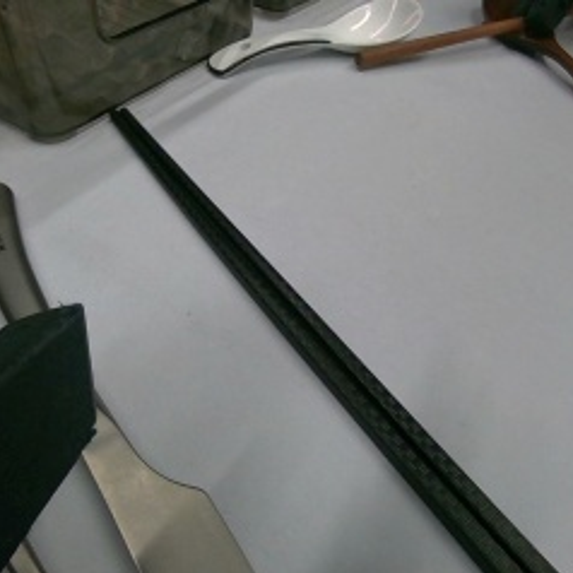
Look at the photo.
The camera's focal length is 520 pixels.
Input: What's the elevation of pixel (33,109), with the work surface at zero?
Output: It's 1.5 centimeters up.
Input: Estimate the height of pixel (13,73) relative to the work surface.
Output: Its height is 2.9 centimeters.
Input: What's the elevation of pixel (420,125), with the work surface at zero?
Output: It's 0.0 centimeters up.
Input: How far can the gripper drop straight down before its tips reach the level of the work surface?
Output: I'd estimate 4.6 centimeters.
